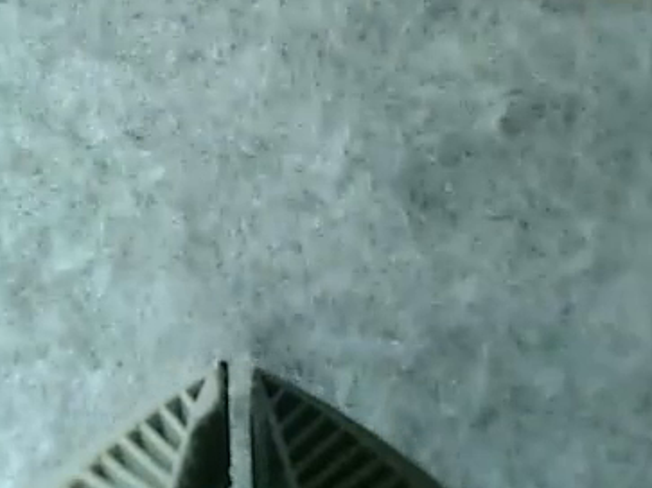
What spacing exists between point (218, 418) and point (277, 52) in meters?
0.091

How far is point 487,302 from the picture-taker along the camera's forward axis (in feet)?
0.521

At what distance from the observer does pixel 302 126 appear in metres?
0.174

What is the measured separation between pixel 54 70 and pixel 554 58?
11.0cm

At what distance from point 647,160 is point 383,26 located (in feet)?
0.206

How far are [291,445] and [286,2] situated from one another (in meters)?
0.111

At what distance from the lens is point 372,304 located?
160mm

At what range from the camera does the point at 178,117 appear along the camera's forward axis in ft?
0.580

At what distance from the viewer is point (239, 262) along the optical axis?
0.165m

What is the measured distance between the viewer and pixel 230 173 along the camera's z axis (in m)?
0.171

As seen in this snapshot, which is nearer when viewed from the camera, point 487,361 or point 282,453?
point 282,453

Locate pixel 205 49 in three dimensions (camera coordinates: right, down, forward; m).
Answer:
(-0.027, -0.043, 0.182)

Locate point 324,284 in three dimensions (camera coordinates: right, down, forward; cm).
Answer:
(0.0, 0.8, 16.2)

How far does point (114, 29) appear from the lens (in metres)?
0.185

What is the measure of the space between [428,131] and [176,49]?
5.9cm

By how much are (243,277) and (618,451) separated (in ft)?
0.257

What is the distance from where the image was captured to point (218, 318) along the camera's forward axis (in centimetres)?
16.1

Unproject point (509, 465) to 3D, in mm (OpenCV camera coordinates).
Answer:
(34, 41, 149)

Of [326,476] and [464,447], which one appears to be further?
[464,447]

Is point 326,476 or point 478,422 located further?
point 478,422

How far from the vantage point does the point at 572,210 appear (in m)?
0.164
